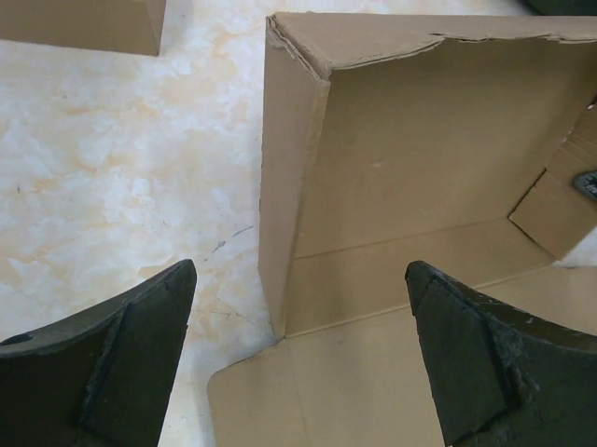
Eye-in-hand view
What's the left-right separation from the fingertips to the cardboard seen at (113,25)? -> Looks like 16.8 centimetres left.
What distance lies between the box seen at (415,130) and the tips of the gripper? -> About 13.3 centimetres straight-line.
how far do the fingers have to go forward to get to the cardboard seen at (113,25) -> About 25.0 centimetres along the axis.
